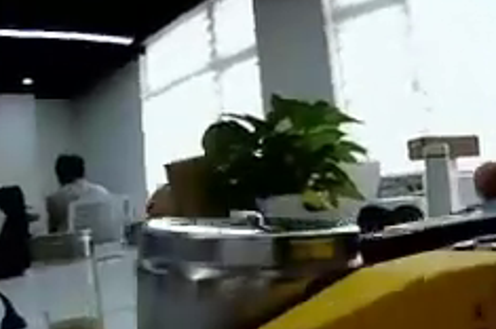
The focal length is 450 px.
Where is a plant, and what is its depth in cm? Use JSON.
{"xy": [292, 150], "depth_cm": 96.1}
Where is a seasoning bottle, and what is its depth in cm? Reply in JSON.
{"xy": [62, 256], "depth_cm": 33.4}
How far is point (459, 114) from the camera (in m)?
2.18
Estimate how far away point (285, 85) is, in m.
2.95
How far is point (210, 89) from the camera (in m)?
3.61
